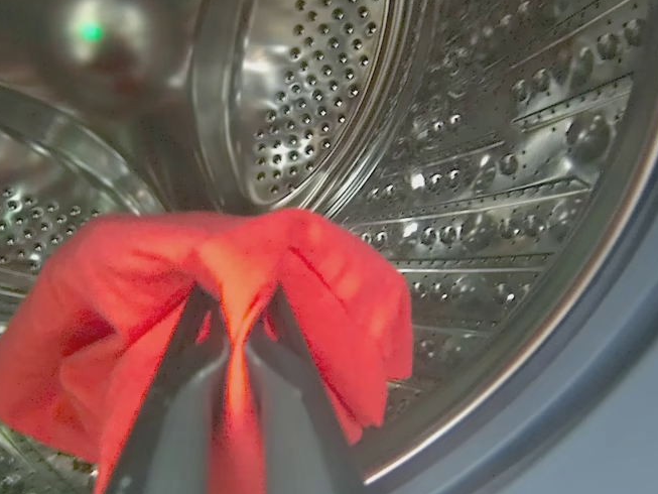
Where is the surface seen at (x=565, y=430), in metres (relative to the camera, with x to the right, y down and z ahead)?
(0.095, 0.075, 0.217)

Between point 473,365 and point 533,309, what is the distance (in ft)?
0.136

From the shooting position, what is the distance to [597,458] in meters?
0.205

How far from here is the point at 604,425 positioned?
8.17 inches

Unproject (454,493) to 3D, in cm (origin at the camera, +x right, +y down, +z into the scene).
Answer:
(5.6, 11.1, 23.4)

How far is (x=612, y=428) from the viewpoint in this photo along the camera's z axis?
20.5 centimetres

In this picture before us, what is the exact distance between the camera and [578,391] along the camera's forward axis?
220 mm

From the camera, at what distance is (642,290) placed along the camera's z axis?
0.210 metres

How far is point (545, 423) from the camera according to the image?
22.6cm

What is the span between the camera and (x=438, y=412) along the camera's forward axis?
267 mm

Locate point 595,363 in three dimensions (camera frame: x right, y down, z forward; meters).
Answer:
(0.106, 0.047, 0.218)

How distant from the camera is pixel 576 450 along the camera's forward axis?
0.695ft

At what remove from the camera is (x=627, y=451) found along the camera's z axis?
0.199 metres

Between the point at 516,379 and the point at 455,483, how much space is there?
5.6 centimetres

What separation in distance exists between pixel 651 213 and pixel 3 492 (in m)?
0.296
